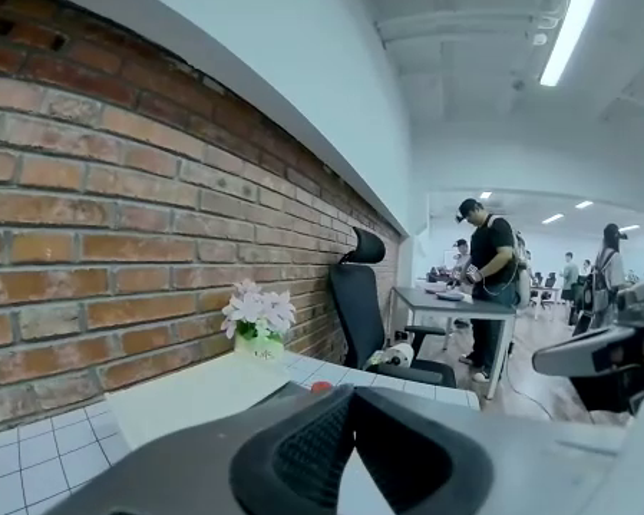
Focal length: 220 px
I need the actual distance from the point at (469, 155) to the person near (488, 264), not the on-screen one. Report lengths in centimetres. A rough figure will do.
About 163 centimetres.
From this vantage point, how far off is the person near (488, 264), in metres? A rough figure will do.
Close to 1.66 metres.
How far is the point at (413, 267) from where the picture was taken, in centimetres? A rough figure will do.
Close to 270 centimetres.
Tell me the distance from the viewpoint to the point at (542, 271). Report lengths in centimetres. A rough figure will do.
The depth is 345 centimetres.
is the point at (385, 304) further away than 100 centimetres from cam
Yes.
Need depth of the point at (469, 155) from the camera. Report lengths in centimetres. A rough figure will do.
The point at (469, 155) sits about 236 centimetres away.
